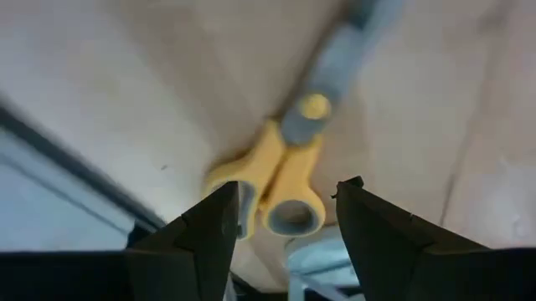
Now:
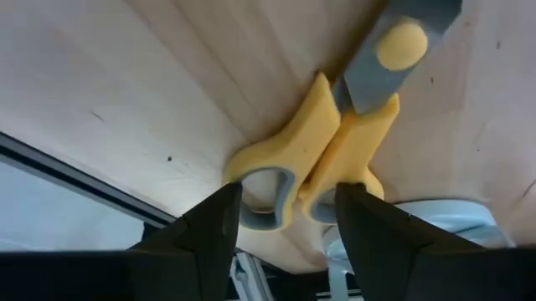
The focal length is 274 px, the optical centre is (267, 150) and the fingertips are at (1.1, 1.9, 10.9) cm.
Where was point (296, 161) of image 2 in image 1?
[255, 178]
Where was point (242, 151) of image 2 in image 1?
[219, 167]
